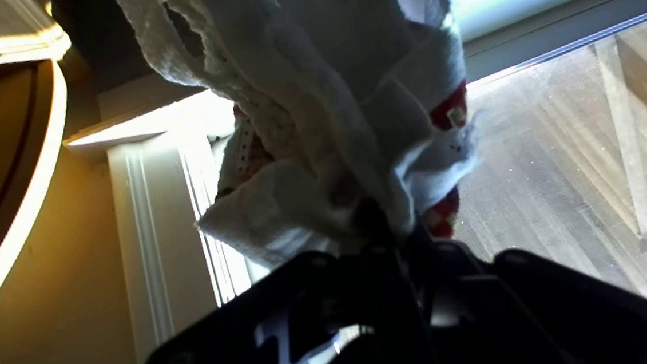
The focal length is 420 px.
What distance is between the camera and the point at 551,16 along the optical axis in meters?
0.586

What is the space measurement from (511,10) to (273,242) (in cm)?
54.0

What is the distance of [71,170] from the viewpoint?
49.9 centimetres

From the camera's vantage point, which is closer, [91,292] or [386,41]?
[386,41]

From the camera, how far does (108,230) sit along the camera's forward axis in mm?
462

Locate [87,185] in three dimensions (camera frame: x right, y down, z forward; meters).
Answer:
(-0.279, 0.004, 0.490)

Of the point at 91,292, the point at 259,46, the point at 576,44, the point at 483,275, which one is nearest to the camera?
the point at 483,275

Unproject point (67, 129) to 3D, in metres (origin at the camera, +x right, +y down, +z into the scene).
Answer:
(-0.297, -0.062, 0.483)

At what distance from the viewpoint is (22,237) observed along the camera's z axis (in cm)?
37.8

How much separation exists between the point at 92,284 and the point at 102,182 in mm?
120

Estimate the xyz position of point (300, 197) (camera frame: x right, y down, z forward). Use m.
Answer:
(-0.008, 0.005, 0.149)

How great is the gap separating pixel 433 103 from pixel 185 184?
0.378 m

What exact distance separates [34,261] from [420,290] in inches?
18.87

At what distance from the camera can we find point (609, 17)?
0.587 meters

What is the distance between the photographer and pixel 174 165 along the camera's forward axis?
1.594ft

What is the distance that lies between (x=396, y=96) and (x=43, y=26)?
1.463 ft

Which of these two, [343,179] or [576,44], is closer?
[343,179]

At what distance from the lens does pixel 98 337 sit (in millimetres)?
417

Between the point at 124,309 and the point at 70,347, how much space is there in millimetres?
64

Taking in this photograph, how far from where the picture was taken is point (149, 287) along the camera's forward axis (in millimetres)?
417

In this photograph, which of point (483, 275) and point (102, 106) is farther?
point (102, 106)

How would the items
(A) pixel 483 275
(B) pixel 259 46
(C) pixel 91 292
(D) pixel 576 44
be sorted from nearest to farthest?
(A) pixel 483 275, (B) pixel 259 46, (C) pixel 91 292, (D) pixel 576 44

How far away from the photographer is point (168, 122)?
49.3 cm
